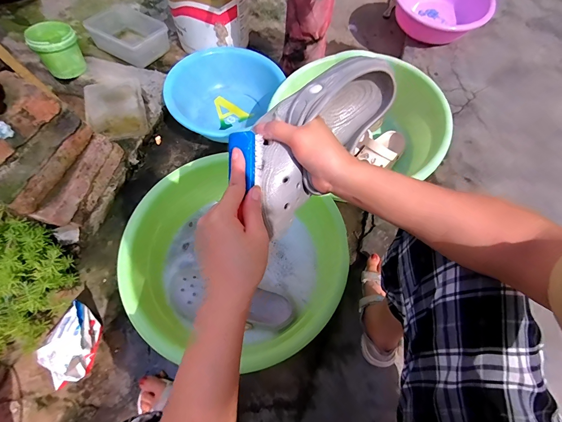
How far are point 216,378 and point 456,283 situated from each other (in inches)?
11.16

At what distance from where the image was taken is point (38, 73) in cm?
99.9

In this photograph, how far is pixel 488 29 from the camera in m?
1.295

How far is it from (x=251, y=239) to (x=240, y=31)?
1.085 m

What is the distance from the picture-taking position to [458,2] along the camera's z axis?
1.252 m

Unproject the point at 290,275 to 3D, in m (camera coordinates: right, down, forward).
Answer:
(0.023, 0.156, 0.712)

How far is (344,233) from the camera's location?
63.6cm

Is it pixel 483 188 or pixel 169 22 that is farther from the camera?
pixel 169 22

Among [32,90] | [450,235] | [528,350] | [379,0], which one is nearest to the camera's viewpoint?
[450,235]

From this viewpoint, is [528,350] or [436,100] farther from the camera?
[436,100]

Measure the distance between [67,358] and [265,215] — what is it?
537mm

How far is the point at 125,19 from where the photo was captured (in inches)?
47.96

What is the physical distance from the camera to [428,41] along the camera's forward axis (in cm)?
118.1

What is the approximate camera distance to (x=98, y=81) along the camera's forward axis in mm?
974

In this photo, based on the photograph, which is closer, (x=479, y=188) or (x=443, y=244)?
(x=443, y=244)

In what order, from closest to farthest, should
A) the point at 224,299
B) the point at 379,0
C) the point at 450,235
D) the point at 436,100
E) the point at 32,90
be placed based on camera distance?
the point at 224,299 < the point at 450,235 < the point at 32,90 < the point at 436,100 < the point at 379,0

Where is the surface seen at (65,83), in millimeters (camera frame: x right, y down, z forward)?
(-741, -438, 1015)

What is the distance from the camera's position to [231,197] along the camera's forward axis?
11.18 inches

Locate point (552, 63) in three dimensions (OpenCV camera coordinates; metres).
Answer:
(1.086, -0.592, 1.181)

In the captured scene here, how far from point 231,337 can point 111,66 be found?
114.7cm

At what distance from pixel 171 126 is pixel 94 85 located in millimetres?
265

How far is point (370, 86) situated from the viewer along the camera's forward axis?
385 mm

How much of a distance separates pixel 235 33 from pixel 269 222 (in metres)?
1.018
